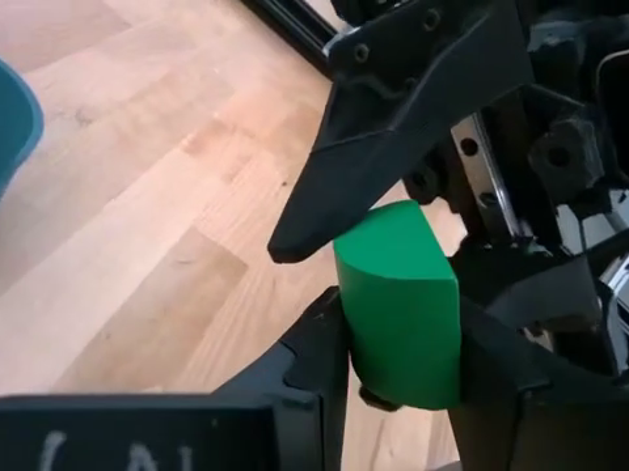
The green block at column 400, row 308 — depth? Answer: about 81 millimetres
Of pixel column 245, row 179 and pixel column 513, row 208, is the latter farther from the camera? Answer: no
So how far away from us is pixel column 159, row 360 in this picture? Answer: about 243 millimetres
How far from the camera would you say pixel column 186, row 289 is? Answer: about 274 millimetres
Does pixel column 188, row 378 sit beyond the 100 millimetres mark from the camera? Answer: yes
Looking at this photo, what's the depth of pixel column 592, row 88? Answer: about 125 millimetres
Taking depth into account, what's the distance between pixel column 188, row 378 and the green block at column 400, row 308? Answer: about 199 millimetres
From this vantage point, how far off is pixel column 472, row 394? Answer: about 74 millimetres
